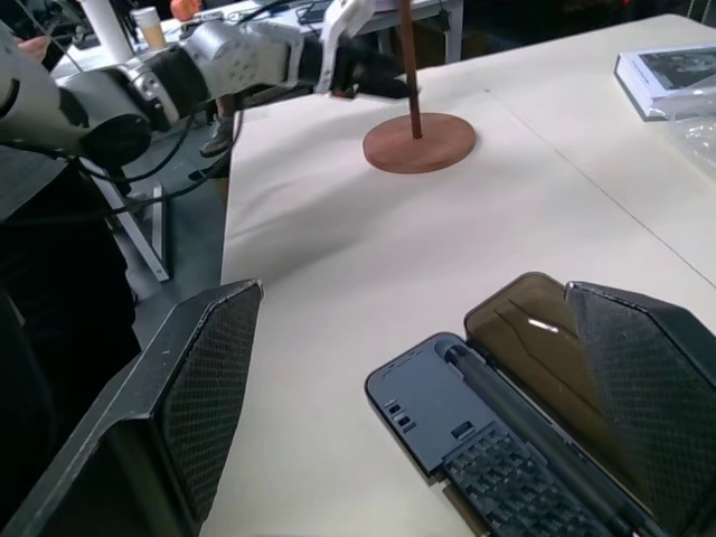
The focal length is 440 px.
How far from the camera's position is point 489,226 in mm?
419

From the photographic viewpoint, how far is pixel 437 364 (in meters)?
0.303

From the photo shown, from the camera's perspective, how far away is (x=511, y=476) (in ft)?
0.796

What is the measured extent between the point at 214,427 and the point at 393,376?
23.9cm

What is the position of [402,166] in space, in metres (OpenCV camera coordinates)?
(0.057, -0.117, 0.507)

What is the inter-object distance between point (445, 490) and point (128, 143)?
360mm

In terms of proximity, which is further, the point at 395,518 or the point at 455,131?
the point at 455,131

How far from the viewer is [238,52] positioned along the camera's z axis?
1.335 feet

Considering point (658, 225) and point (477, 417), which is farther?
point (658, 225)

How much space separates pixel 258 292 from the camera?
10.3 centimetres

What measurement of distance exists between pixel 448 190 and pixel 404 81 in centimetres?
14.8

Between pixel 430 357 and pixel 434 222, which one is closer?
pixel 430 357

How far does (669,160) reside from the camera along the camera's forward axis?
0.449m

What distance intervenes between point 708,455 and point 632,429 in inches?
0.70

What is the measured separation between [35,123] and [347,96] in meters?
0.306

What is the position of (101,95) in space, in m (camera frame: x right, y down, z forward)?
(-0.204, -0.140, 0.354)

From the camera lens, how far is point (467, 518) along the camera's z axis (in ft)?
0.772

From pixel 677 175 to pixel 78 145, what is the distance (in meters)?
0.549

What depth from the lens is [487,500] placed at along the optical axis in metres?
0.235

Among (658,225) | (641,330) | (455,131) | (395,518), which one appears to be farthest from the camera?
(455,131)

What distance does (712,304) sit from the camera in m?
0.314

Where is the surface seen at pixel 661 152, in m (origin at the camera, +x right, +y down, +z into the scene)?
(0.328, -0.122, 0.462)

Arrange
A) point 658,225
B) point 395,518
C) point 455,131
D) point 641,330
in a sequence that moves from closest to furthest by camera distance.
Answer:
point 641,330
point 395,518
point 658,225
point 455,131
